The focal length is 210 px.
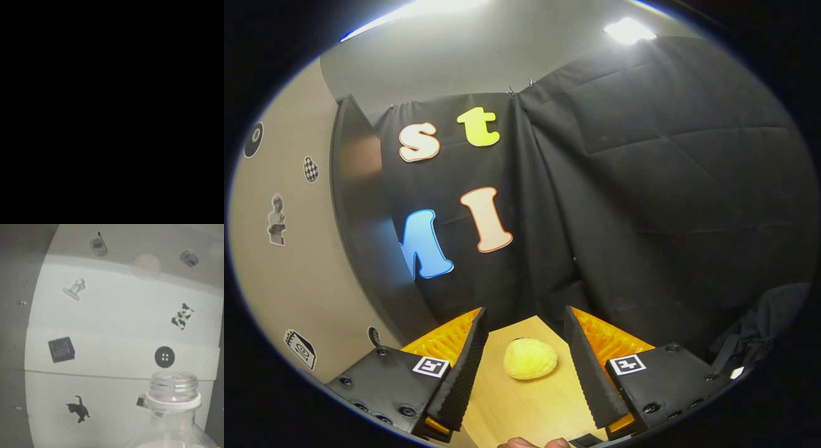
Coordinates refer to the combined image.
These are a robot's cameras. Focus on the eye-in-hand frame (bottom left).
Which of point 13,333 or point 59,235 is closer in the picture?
point 13,333

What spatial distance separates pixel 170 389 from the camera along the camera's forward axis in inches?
3.92

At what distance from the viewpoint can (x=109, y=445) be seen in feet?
1.114

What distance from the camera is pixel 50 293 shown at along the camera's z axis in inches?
13.11

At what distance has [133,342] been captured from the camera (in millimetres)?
348

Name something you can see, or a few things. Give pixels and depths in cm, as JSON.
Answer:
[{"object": "pale back panel", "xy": [127, 310], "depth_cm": 35.0}]

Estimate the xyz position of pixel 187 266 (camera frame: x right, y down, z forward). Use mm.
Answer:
(144, -163, 372)

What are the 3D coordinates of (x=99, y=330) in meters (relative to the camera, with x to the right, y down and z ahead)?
(-0.021, -0.010, 0.341)

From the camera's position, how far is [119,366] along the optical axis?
343 millimetres

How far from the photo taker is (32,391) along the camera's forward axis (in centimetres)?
32.2

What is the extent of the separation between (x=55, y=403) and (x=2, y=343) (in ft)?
0.530

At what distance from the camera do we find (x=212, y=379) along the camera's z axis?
0.367 m

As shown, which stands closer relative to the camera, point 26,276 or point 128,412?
point 26,276

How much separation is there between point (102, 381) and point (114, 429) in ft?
0.353

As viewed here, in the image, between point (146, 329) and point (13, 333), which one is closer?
point (13, 333)

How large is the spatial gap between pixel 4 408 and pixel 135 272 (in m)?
0.323

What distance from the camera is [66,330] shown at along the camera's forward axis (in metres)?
0.334

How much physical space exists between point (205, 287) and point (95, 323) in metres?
0.235
